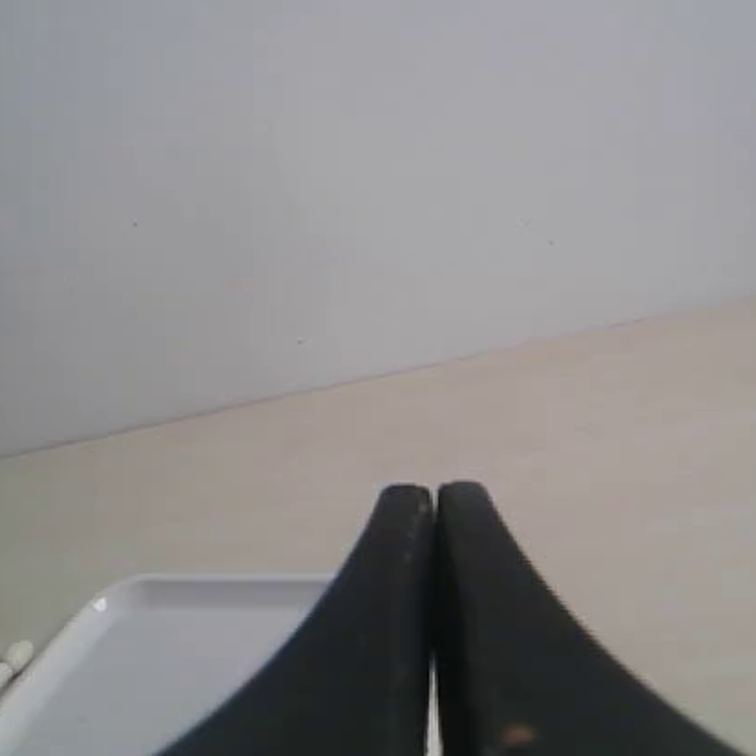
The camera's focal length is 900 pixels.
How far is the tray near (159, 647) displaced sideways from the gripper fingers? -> 5.2 in to the left
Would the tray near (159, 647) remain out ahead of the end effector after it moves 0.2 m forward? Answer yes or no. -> yes
